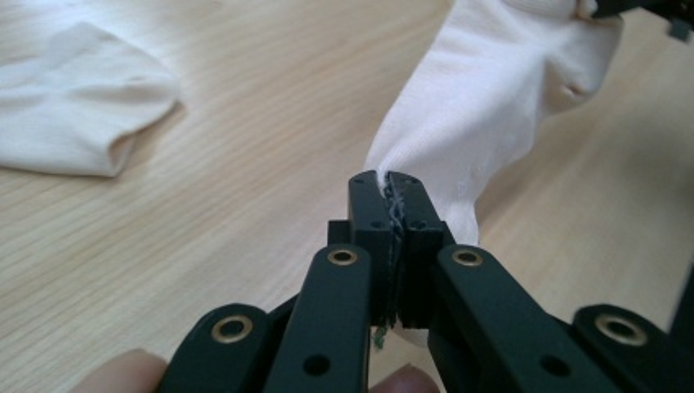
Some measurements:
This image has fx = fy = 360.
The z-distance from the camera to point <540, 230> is 0.192 m.
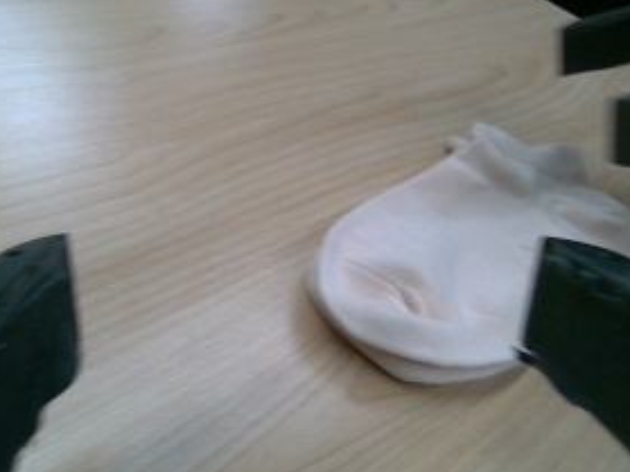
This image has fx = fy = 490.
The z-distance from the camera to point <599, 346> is 0.080 m.
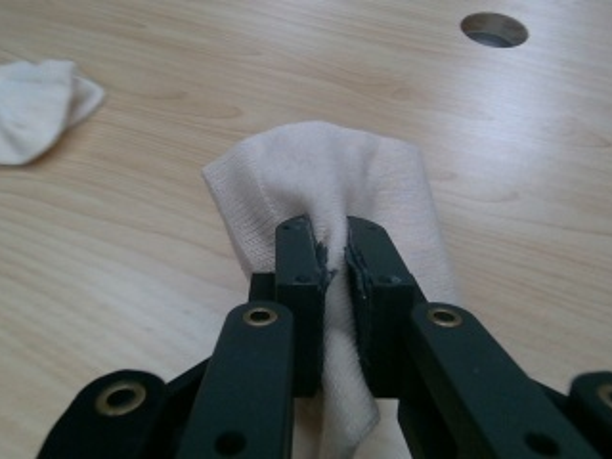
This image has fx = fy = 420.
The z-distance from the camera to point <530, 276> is 0.193 m.
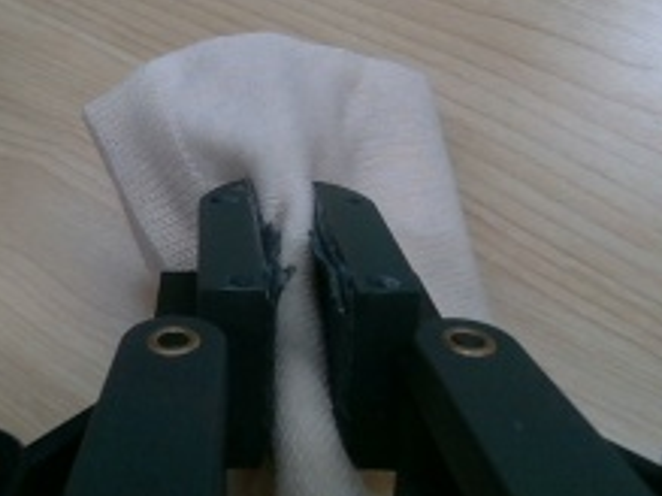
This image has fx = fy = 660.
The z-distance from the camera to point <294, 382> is 0.089 m.
